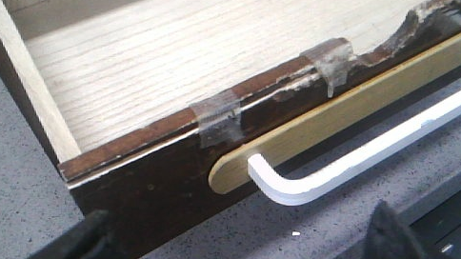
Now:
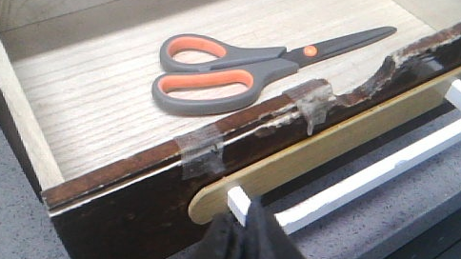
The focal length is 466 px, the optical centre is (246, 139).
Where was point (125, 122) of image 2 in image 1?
[141, 95]
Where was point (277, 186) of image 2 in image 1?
[298, 152]
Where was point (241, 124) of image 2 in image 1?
[258, 88]
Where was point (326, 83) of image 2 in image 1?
[346, 42]
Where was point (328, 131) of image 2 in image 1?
[349, 93]
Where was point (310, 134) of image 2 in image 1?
[330, 97]
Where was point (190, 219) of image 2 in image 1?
[210, 189]
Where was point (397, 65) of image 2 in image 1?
[421, 19]
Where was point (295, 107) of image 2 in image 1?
[314, 68]
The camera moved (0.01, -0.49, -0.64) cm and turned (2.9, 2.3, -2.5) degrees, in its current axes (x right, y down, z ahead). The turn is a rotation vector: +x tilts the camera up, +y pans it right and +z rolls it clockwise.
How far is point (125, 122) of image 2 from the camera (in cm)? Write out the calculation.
Match in image 1: (141, 95)
Lens distortion: small
With the camera's turn undone = (141, 95) rotated by (-2.9, -2.3, 2.5) degrees = (123, 113)
Parallax in y = 113 - 122 = -9 px, too small to triangulate
Depth ≈ 30.1 cm
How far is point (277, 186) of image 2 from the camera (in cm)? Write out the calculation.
Match in image 1: (298, 152)
Lens distortion: small
With the camera's turn undone = (298, 152) rotated by (-2.9, -2.3, 2.5) degrees = (278, 177)
Parallax in y = 177 - 186 = -9 px, too small to triangulate
Depth ≈ 24.2 cm
